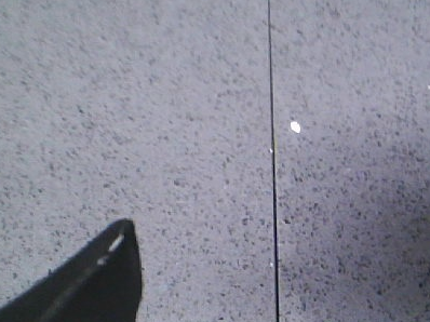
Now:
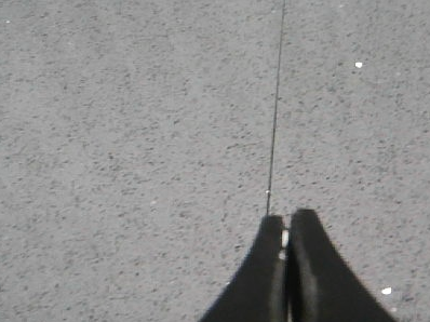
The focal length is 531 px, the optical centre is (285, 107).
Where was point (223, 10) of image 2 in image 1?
out of view
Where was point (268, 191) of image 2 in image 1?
[271, 151]
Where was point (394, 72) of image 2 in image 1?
out of view
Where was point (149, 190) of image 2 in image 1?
[133, 154]
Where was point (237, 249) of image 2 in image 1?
[243, 222]
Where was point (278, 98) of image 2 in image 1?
[272, 28]
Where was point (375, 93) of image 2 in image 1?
[388, 18]
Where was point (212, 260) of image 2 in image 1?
[216, 237]
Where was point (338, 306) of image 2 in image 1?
on the gripper
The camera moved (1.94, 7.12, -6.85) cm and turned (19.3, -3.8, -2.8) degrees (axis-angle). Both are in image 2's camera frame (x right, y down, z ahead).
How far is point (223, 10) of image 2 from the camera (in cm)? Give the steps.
Same point in image 1: out of view, so can't triangulate
Depth ≈ 47.8 cm
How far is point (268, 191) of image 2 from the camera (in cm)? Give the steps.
Same point in image 1: (271, 151)
Lens distortion: small
Corrected for the turn = (271, 151) rotated by (-19.3, 3.8, 2.8) degrees = (300, 344)
Shift in y = 344 - 191 = 153 px
Pixels from centre = 344 - 107 = 237 px
Depth = (focal length * move down - pixels from centre * move ahead) / shift = (531 * 7.12 - 237 * (-6.85)) / 153 = (3780.72 - (-1623.45)) / 153 = 5404.17 / 153 = 35.3 cm
